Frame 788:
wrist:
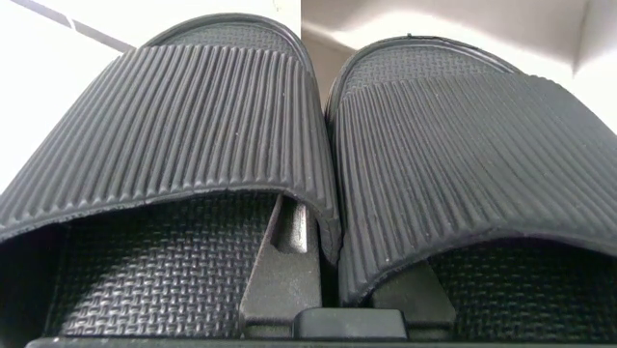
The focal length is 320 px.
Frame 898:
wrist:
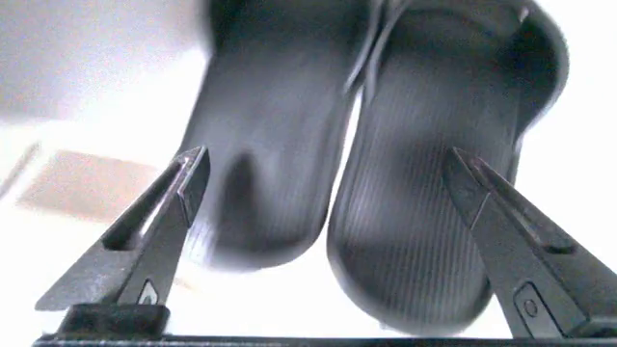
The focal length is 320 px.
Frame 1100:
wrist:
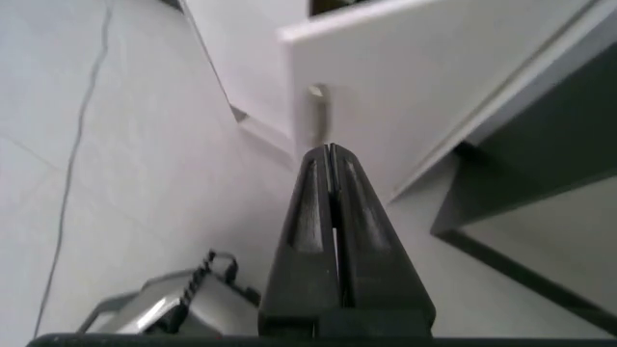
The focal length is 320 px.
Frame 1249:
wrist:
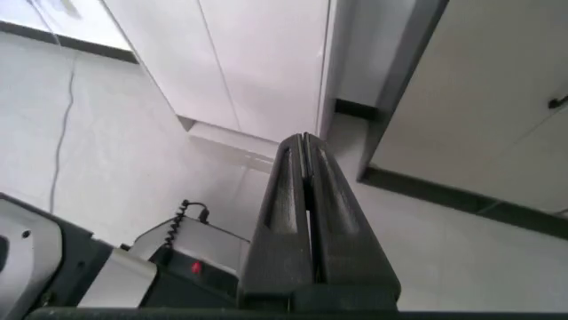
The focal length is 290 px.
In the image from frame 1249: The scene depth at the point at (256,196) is one hundred nineteen centimetres.
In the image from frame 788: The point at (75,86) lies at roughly one hundred twelve centimetres from the camera.
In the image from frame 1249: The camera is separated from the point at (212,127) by one hundred thirty-two centimetres.
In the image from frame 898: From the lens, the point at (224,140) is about seventeen centimetres away.
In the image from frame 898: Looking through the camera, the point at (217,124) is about eighteen centimetres away.
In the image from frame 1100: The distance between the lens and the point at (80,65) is one hundred twelve centimetres.
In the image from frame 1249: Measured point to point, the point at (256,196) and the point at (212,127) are thirty-nine centimetres apart.
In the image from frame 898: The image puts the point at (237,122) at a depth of eighteen centimetres.
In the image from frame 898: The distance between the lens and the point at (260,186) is sixteen centimetres.
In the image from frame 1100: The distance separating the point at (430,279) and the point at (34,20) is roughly one hundred seventy centimetres.
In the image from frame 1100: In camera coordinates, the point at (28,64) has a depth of one hundred fourteen centimetres.
